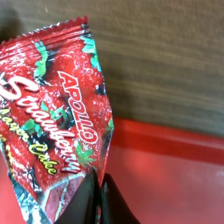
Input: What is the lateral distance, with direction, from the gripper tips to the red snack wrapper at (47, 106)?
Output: 2.2 cm to the left
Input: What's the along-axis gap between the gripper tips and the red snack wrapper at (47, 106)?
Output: 1.0 cm
